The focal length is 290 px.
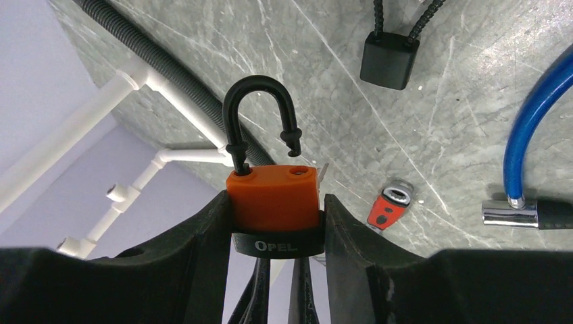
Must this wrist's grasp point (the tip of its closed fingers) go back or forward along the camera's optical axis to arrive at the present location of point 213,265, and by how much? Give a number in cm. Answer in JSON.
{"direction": "back", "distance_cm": 5.1}

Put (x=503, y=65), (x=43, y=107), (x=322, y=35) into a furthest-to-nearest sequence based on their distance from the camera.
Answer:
(x=43, y=107), (x=322, y=35), (x=503, y=65)

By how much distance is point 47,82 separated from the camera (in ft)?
1.738

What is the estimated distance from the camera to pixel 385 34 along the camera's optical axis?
0.637 feet

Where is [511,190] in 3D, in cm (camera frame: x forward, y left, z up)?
(23.8, -18.0, -2.5)

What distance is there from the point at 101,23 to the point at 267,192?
34.9 cm

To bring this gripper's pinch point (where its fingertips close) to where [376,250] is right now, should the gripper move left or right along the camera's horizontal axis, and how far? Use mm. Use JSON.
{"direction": "right", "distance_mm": 27}

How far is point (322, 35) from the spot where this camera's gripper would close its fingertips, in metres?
0.143

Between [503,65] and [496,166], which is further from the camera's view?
[496,166]

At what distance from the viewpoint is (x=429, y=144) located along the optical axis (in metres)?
0.263

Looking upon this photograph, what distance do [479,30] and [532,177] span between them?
0.138m

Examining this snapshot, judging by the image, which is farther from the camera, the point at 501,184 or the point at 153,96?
the point at 153,96

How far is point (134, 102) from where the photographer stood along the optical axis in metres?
0.595

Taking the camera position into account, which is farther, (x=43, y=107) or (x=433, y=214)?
(x=43, y=107)

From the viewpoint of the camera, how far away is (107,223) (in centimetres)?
67.4

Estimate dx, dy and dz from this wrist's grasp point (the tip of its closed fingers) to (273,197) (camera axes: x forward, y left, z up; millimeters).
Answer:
(-20, 2, 2)

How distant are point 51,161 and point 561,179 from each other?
48.3cm

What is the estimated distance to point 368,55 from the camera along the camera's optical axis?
0.196 metres

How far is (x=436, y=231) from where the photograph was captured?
38.5cm

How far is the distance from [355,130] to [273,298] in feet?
2.255

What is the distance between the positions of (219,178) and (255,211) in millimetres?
632

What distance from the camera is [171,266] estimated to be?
65 millimetres

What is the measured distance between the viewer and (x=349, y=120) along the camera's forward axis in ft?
0.962

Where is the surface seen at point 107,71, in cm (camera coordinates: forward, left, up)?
(53.1, 33.6, 16.2)

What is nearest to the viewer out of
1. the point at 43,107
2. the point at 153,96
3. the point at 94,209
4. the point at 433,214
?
the point at 433,214

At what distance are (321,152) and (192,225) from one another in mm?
288

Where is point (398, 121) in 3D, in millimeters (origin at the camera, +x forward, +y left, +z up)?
(260, -94, 35)
